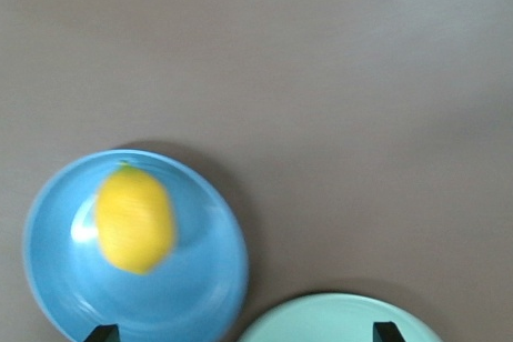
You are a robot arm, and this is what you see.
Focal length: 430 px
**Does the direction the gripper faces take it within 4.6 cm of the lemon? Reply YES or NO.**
NO

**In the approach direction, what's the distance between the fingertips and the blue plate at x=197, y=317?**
approx. 21.0 cm

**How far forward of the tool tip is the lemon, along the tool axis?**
approx. 15.9 cm

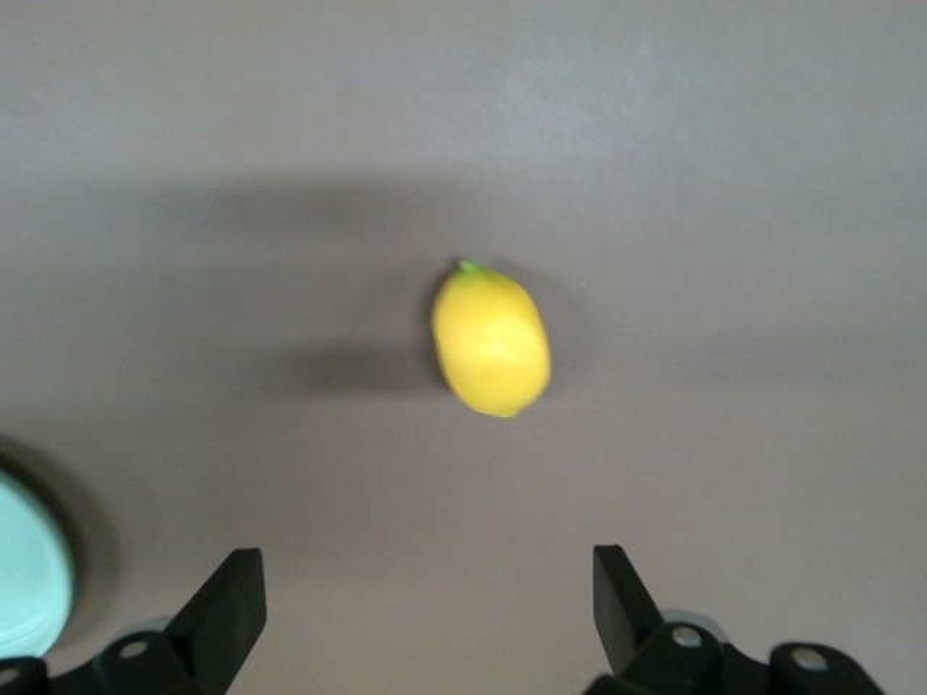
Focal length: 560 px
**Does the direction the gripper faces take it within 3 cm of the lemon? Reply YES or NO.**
NO

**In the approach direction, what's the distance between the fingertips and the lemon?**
approx. 14.1 cm

